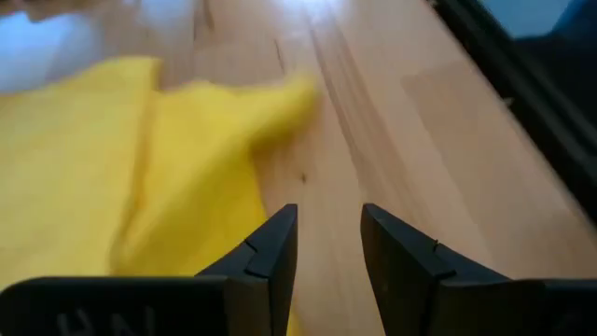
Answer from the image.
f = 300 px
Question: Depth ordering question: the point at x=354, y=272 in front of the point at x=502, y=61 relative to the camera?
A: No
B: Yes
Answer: B: Yes

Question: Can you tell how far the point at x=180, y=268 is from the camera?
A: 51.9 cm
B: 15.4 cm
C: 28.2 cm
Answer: B: 15.4 cm

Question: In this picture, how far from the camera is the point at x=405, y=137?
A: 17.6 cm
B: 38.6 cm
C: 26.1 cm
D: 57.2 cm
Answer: A: 17.6 cm

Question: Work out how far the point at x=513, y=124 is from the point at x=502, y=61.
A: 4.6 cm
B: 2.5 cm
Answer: A: 4.6 cm

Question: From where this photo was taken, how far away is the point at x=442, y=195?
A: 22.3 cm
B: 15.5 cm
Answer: B: 15.5 cm

